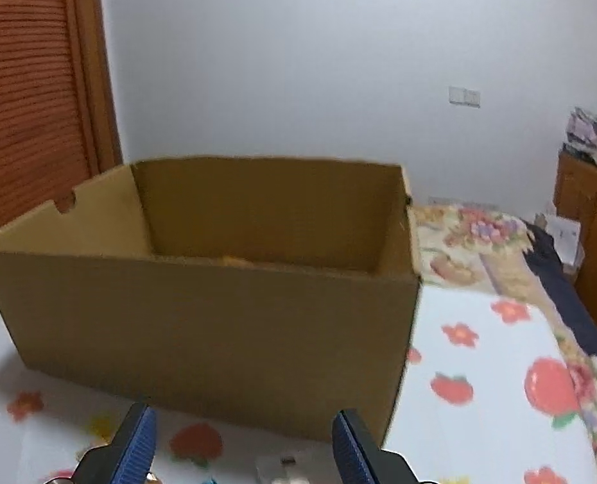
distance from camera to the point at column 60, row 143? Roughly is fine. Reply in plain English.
From the viewpoint of this photo, the point at column 60, row 143 is 1.1 metres away.

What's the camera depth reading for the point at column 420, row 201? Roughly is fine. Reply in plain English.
The camera is separated from the point at column 420, row 201 by 2.1 metres.

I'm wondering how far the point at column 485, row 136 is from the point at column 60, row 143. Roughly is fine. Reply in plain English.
The real-world distance between the point at column 60, row 143 and the point at column 485, row 136 is approximately 1.9 metres.

